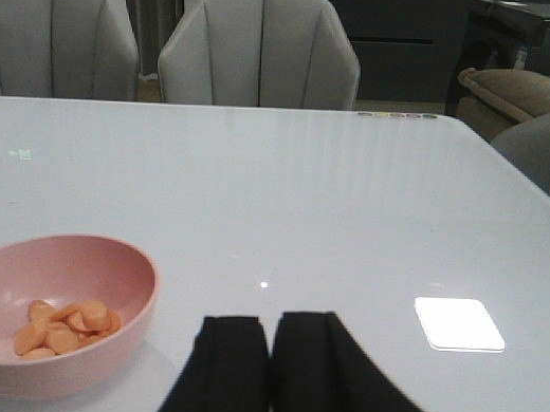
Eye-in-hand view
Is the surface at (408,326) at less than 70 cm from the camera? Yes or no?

yes

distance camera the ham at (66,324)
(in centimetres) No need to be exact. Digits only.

36

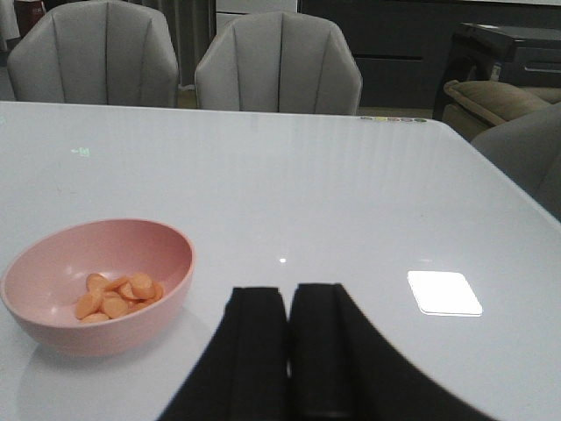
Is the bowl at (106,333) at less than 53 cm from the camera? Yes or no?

yes

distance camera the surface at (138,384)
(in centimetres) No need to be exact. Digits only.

30

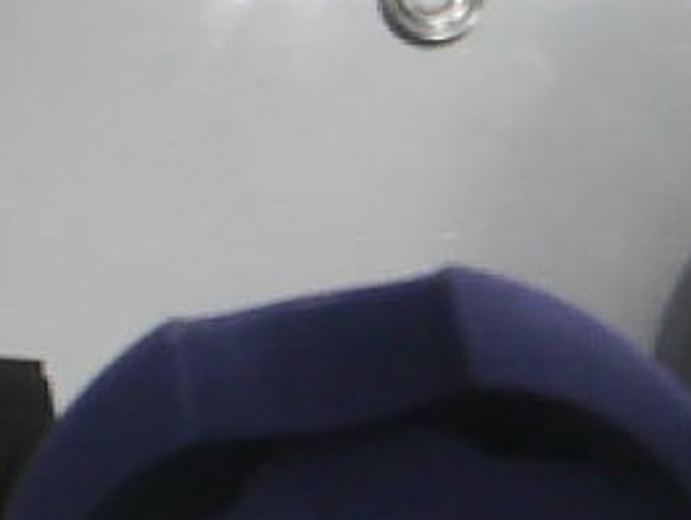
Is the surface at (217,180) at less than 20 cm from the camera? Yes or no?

no

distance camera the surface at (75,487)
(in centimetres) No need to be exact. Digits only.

9

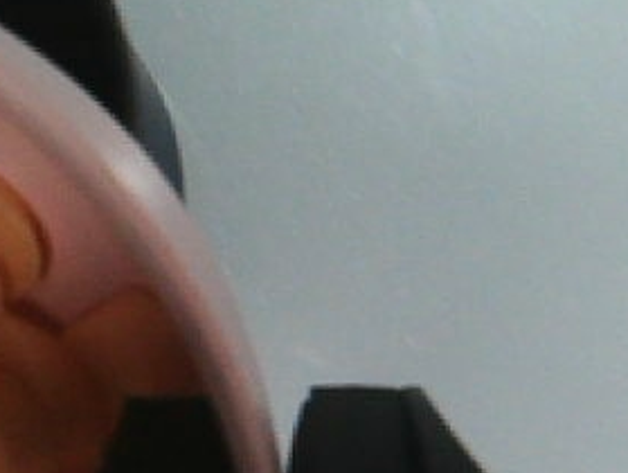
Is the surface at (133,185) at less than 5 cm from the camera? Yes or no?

no

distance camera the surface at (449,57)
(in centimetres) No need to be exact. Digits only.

34

